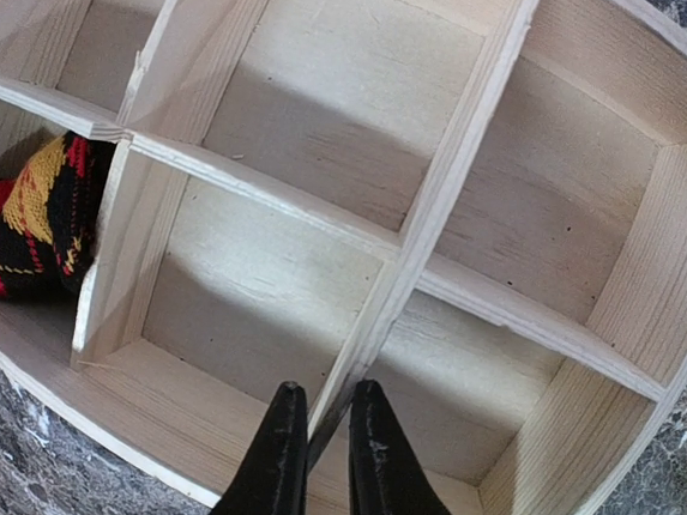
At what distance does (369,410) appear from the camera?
0.217 feet

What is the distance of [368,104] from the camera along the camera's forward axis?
0.396ft

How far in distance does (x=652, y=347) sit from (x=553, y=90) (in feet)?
0.275

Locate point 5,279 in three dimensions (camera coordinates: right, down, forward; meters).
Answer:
(-0.108, 0.007, 0.101)

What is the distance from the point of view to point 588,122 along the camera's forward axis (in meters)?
0.115

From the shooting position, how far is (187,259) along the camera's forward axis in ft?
0.437

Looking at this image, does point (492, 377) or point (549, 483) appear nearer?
point (549, 483)

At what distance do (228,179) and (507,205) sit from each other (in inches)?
3.28

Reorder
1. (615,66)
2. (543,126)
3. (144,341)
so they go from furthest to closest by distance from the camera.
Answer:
(144,341) → (543,126) → (615,66)

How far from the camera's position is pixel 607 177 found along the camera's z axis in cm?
11.7

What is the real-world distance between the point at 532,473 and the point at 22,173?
0.185 m

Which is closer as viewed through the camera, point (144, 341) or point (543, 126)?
point (543, 126)

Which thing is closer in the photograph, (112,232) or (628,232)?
(112,232)

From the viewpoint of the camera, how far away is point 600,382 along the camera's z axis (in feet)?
0.341

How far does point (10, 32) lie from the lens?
0.311 feet

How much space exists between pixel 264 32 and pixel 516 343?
132 millimetres

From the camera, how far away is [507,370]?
0.130 metres

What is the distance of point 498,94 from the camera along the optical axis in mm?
76

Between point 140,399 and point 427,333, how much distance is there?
0.094 metres

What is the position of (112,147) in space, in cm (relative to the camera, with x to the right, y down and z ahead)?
(-6.2, -3.0, 9.6)

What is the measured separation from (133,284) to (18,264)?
0.129 feet

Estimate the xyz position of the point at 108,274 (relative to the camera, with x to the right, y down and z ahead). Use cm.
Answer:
(-6.7, 0.5, 10.5)

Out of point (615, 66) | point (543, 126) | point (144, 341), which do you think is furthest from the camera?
point (144, 341)
